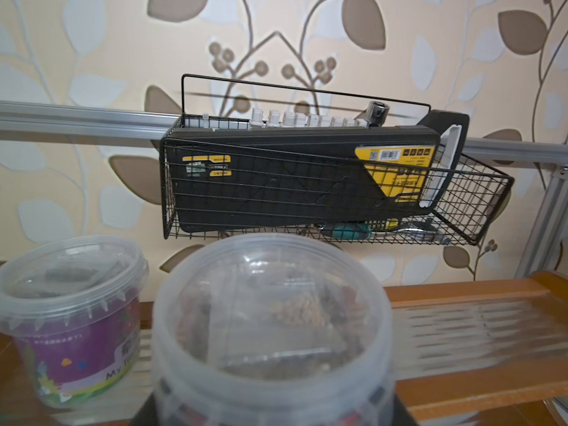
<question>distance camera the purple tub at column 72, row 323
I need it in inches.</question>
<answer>4.7 in.</answer>
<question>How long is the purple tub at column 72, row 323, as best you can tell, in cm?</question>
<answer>8.6 cm.</answer>
